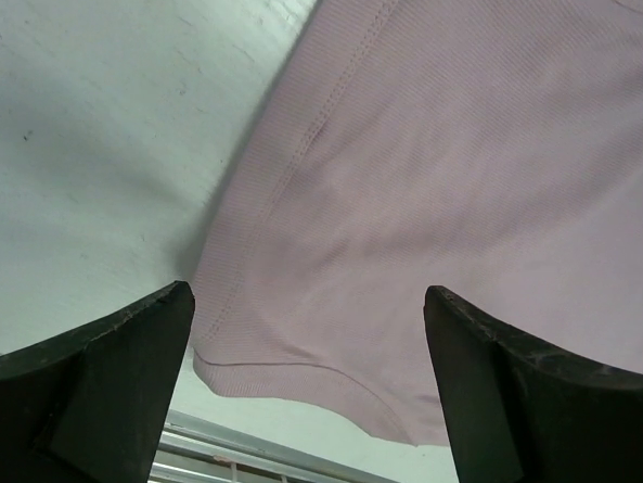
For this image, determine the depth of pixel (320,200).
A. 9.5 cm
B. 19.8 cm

B

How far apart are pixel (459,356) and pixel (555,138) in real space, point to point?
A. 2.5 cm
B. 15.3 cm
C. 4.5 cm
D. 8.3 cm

B

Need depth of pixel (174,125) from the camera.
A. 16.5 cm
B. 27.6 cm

A

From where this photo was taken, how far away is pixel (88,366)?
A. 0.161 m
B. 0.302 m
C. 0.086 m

C

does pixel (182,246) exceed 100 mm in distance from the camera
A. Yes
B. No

A

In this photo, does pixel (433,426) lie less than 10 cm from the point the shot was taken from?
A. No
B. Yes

A

